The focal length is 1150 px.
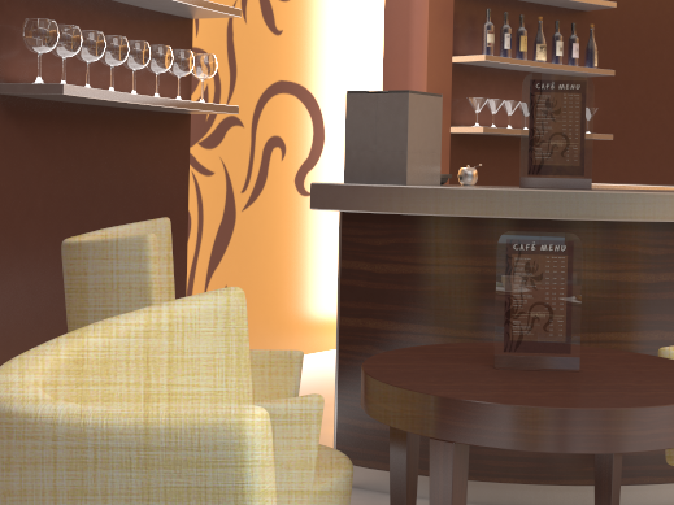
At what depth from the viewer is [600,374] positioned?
2777 mm

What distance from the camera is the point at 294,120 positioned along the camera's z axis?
6.88 meters

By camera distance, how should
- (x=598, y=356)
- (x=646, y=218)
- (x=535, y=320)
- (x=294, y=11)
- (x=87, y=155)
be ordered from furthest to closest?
(x=294, y=11) → (x=87, y=155) → (x=646, y=218) → (x=598, y=356) → (x=535, y=320)

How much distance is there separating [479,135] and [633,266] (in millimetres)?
3194

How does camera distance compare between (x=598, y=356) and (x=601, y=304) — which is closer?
(x=598, y=356)

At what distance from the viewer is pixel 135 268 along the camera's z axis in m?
2.35

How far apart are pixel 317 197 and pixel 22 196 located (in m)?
1.03

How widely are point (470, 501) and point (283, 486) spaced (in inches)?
69.6

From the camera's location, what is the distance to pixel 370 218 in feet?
13.5

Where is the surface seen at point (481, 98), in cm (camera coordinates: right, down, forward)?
(85, -91, 675)

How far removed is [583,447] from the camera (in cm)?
239

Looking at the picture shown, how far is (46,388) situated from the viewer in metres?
1.02

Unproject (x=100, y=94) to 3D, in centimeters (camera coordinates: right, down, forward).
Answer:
(-83, -56, 403)

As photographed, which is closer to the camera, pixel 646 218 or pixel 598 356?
pixel 598 356

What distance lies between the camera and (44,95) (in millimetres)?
3881

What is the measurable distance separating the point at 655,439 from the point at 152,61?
2.83 m

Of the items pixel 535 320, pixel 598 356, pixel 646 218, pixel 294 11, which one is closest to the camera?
pixel 535 320

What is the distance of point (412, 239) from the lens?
13.2 feet

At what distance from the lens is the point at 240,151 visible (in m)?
6.53

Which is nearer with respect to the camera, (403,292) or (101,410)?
(101,410)

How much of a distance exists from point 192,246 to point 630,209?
2.99m

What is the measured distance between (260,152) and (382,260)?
106 inches

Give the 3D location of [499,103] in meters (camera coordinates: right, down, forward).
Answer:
(0.98, -0.90, 6.88)
